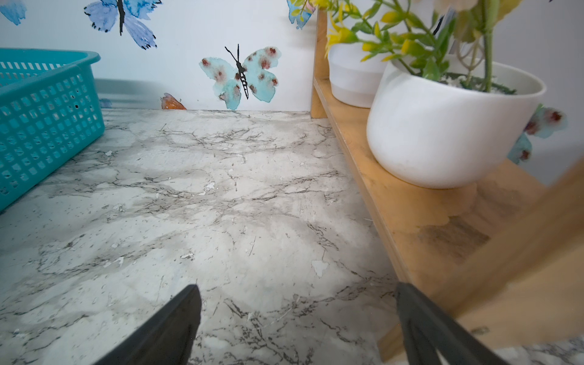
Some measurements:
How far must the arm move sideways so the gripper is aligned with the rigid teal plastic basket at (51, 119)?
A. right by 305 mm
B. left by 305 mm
B
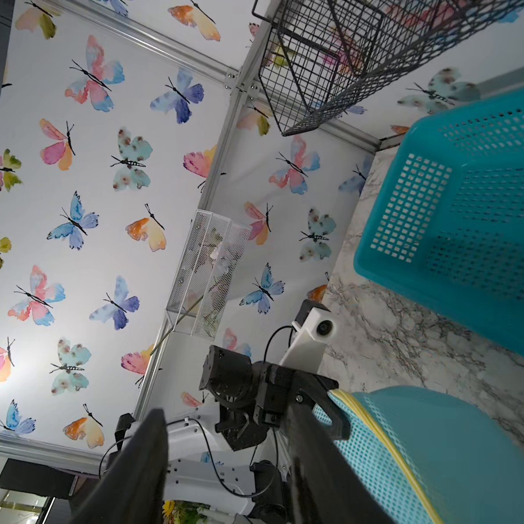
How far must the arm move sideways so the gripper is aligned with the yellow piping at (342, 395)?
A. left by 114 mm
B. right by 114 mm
B
